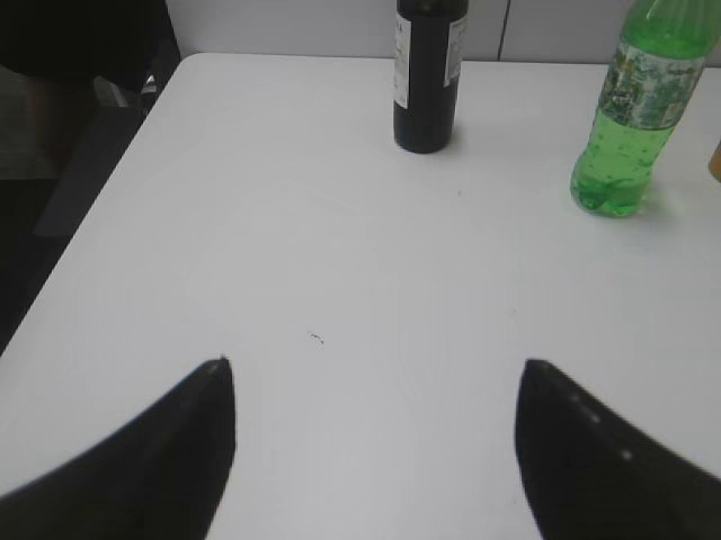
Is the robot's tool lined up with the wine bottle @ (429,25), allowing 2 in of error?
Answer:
No.
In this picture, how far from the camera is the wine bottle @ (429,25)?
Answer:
17.0 in.
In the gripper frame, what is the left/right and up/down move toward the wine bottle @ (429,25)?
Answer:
Right: 1.8 in / up: 3.5 in.
